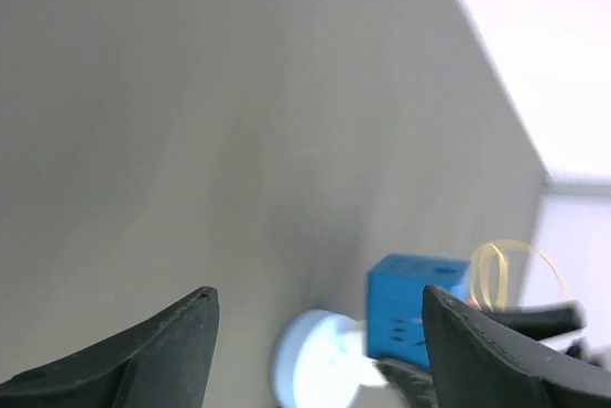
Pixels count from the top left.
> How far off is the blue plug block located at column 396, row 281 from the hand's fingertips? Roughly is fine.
Something like 13 centimeters.
